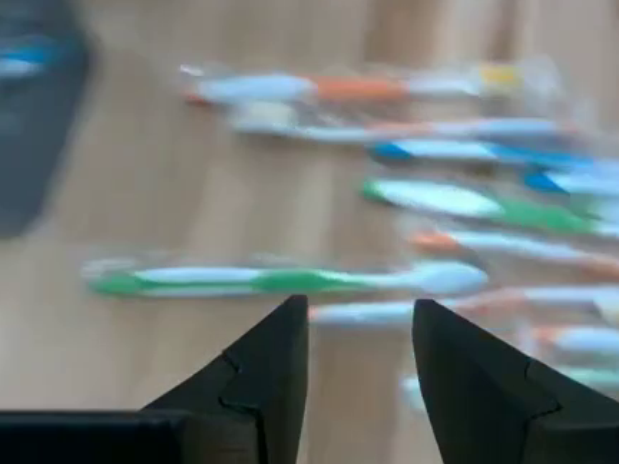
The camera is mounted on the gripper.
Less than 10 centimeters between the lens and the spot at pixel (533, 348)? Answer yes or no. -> no
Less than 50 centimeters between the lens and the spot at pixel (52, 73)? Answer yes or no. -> yes
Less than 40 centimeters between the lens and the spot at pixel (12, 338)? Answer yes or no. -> yes
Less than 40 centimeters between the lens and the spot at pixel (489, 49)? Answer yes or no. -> yes
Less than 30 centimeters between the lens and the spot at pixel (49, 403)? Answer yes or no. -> yes
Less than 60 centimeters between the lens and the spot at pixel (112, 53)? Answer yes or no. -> yes
